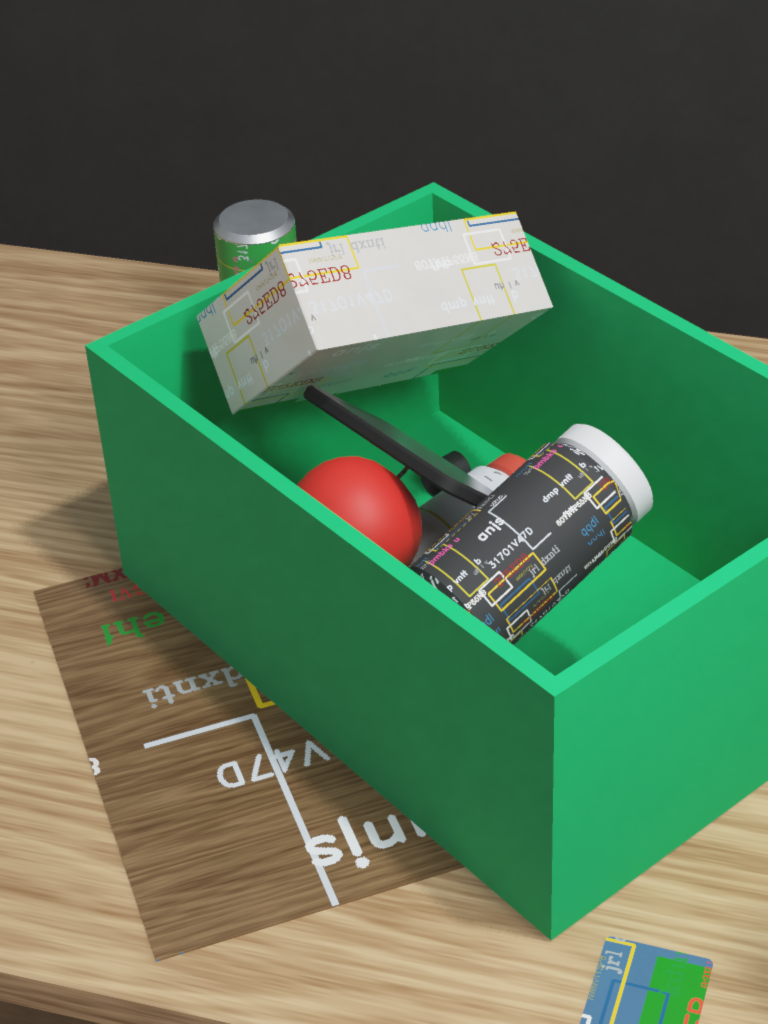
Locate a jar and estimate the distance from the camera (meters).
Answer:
(540,532), 0.977 meters

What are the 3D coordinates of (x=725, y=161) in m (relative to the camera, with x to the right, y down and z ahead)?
(0.265, -0.272, 1.529)

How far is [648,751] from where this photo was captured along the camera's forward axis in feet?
3.140

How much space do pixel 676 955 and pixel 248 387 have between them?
1.251ft

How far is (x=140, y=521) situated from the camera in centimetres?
115.8

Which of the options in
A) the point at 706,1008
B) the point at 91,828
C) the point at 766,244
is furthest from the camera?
the point at 766,244

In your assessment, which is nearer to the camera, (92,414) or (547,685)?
(547,685)

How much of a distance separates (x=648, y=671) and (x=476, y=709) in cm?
8.4

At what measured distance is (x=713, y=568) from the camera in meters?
1.167

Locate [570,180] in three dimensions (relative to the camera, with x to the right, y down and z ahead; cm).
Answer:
(14.9, -26.5, 157.9)

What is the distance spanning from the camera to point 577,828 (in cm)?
94.7

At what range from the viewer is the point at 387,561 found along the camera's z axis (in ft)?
3.126

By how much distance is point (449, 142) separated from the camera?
1.589 metres

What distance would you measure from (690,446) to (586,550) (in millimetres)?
174

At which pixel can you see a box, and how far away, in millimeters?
(371,309), 1067 millimeters

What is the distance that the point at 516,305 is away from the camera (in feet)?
3.698

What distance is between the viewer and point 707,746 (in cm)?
99.5

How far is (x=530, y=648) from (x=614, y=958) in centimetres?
22.3

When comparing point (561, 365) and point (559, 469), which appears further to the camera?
point (561, 365)
